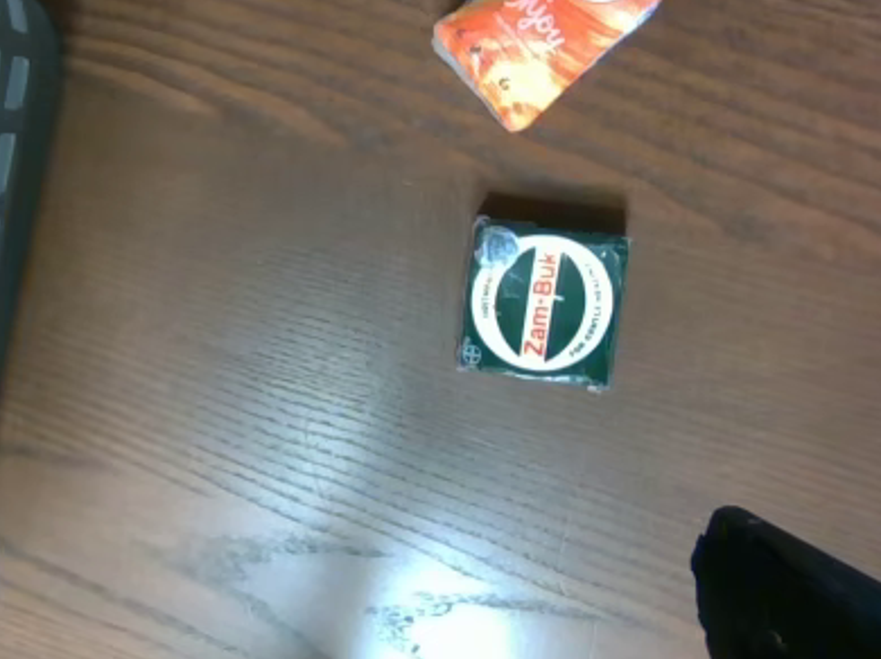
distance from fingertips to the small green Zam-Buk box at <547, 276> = 22.0 cm
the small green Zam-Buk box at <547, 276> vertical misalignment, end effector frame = down 5.2 cm
